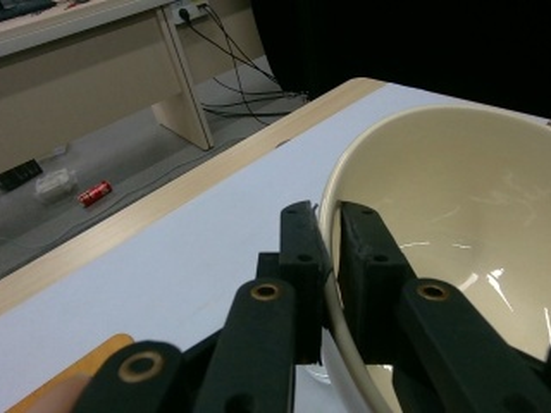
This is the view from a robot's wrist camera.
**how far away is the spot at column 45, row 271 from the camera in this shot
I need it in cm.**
44.9

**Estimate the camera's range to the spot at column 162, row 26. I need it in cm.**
154.0

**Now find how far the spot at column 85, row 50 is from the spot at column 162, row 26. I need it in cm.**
31.7

